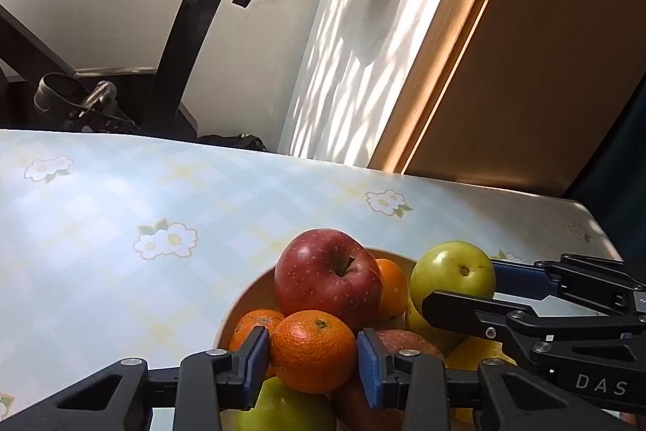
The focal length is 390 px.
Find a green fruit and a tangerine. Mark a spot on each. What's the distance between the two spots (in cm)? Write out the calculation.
Green fruit: pixel (285, 416), depth ~ 15.4 cm
Tangerine: pixel (313, 352), depth ~ 14.3 cm
Offset across the image ~ 3.5 cm
Depth offset = 15.4 - 14.3 = 1.1 cm
Distance = sqrt(offset across the image**2 + depth offset**2) = sqrt(3.5**2 + 1.1**2) = 3.7 cm
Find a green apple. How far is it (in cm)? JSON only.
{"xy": [454, 266], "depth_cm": 18.8}
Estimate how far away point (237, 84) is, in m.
0.92
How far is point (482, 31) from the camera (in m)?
0.31
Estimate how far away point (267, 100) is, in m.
0.98
